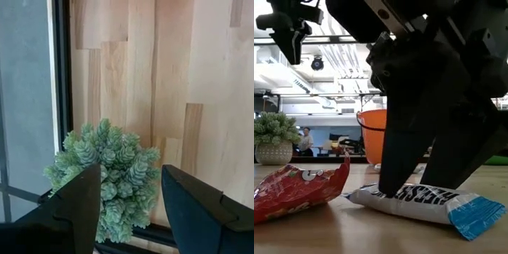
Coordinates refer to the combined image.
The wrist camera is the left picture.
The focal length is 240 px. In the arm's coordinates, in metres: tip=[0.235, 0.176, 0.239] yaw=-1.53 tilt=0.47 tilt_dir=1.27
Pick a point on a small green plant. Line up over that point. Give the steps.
Small green plant: pixel (108, 160)
Where the gripper would land: (195, 115)
Error right in the image ≈ -0.078 m
Error up in the image ≈ -0.042 m
Image right, in the arm's axes = (cos(yaw), sin(yaw)) = (cos(-1.53), sin(-1.53)) = (0.041, -0.999)
Image up, in the arm's axes = (-sin(yaw), cos(yaw)) = (0.999, 0.041)
Move = error right · image right + error up · image up = -0.078 · (0.041, -0.999) + (-0.042) · (0.999, 0.041) = (-0.045, 0.076) m
New position = tip + move = (0.235, 0.176) + (-0.045, 0.076) = (0.190, 0.252) m
Length of the move = √((-0.045)² + 0.076²) = 0.088 m
Lined up before moving (within 0.02 m)? 0.088 ≥ 0.02, so no
